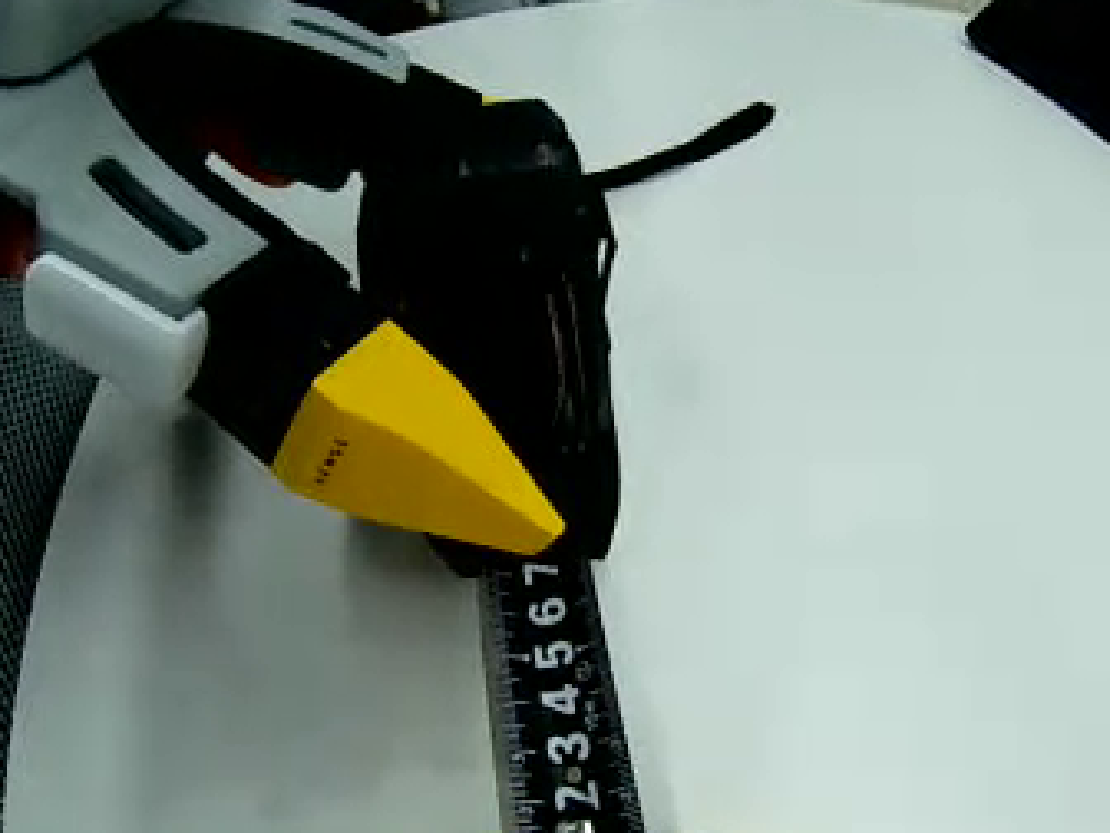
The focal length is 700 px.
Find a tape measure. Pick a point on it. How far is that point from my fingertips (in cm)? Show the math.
Where the fingertips would meet: pixel (612, 816), depth ≈ 12.5 cm
Tape measure: pixel (563, 752), depth ≈ 11.3 cm
Ahead = object depth − fingertip depth = 11.3 − 12.5 = -1.2 cm
Right of the fingertips ≈ -0.9 cm
Down from the fingertips ≈ -1.8 cm
Straight-line distance = √(ahead² + right² + down²) = √((-1.2)² + (-0.9)² + (-1.8)²) = 2.3 cm
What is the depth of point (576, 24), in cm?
37.7
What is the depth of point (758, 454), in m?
0.176
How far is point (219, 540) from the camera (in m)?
0.174
